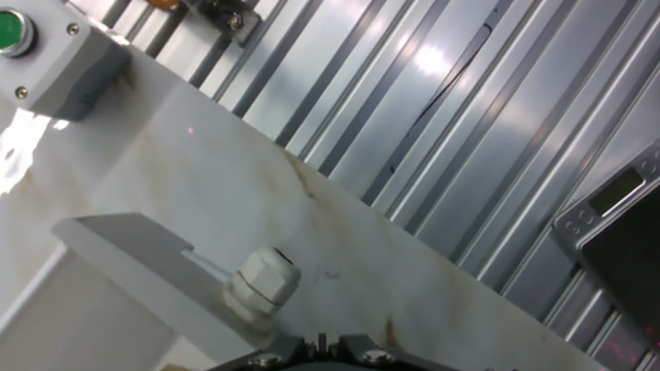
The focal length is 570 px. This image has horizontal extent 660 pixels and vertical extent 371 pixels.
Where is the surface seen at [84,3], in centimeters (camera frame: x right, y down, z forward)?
(-18.6, -13.8, 43.5)

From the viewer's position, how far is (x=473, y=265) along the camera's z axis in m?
0.433

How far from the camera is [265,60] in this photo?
1.426 ft

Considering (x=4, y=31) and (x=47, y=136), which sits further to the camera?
(x=47, y=136)

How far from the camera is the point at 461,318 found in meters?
0.430

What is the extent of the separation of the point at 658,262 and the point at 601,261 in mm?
41

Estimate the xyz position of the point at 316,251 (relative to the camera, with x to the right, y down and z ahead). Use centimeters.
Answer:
(-1.1, 5.0, 43.1)

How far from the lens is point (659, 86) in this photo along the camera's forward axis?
0.433 metres

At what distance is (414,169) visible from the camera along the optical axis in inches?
17.08

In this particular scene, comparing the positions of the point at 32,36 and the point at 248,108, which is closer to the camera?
the point at 32,36

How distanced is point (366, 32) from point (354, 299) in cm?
20.3

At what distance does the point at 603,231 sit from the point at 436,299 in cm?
13.1

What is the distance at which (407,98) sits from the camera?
1.425 feet

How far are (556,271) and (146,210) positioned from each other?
312 mm

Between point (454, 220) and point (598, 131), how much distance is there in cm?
12.8

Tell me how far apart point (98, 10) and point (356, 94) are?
0.205m

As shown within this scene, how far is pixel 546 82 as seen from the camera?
1.423ft

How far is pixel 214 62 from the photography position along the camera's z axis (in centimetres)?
43.5

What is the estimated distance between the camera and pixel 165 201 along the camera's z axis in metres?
0.431

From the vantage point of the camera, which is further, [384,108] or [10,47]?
[384,108]

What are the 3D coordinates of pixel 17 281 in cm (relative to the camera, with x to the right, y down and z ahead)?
(-23.4, 7.2, 43.2)
